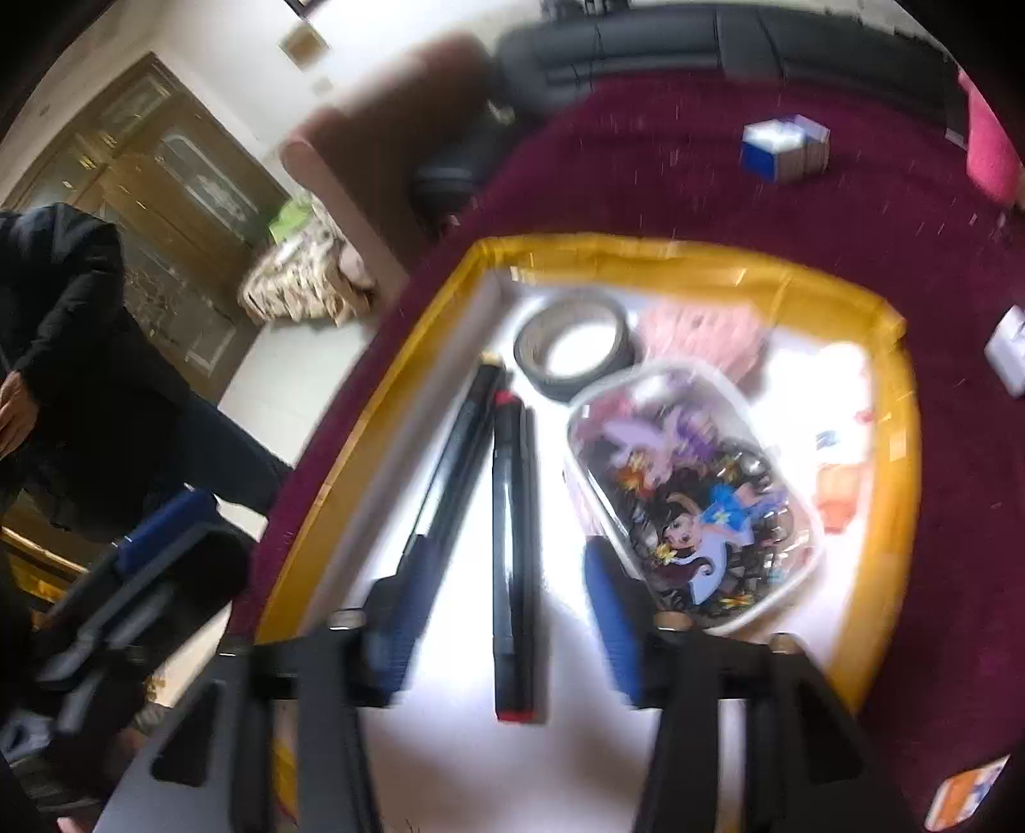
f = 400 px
Which vertical edge of the frame is not the closest one to the pouch, right or left? left
To drag the pouch away from the centre of the photo, which way should it be pulled, right or left? right
